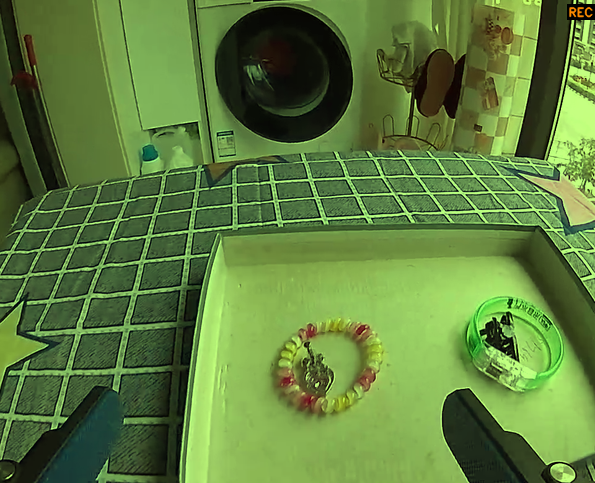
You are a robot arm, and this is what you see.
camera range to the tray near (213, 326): 252 millimetres
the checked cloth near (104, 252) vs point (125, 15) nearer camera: The checked cloth near (104, 252)
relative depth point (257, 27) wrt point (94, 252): 784 millimetres
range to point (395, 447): 186 millimetres
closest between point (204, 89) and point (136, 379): Point (136, 379)
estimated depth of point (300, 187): 416 millimetres
